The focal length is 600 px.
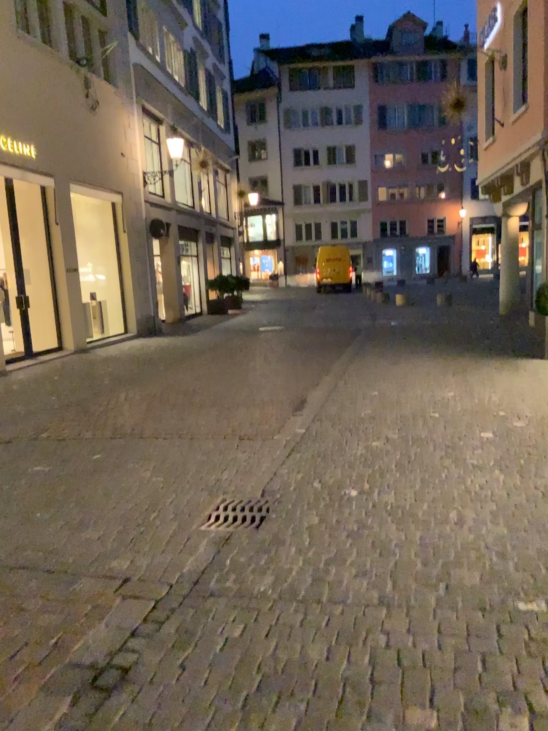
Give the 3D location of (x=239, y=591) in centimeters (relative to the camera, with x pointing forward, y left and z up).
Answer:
(267, 15, -103)

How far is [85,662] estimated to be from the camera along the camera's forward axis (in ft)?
7.34

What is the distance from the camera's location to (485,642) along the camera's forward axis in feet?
7.11

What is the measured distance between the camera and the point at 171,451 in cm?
488

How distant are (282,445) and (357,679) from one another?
2913mm

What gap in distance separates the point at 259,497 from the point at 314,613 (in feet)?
4.64

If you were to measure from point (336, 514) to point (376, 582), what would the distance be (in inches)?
32.2

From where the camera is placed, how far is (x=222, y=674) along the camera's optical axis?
6.91 ft

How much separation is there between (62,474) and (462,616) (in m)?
3.06

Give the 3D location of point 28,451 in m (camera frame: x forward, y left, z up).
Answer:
(5.00, 2.02, -0.77)

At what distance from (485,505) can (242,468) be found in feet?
5.74

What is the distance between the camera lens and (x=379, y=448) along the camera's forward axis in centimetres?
462

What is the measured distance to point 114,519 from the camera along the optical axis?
3547 millimetres

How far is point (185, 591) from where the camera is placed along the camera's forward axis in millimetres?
2705

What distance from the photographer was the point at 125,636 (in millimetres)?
2383

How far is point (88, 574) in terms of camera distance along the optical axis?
9.55 ft

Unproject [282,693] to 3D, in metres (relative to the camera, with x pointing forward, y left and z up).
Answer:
(1.98, -0.03, -1.10)
